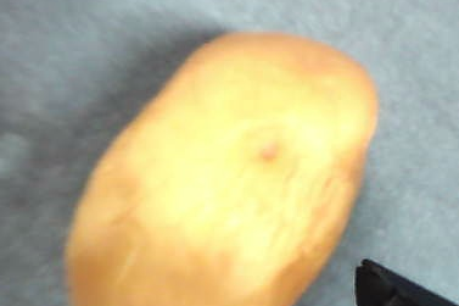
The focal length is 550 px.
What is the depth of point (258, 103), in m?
0.124
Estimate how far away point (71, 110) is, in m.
0.181
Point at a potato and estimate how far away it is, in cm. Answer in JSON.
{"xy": [212, 213], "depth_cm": 11.8}
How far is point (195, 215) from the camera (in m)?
0.118
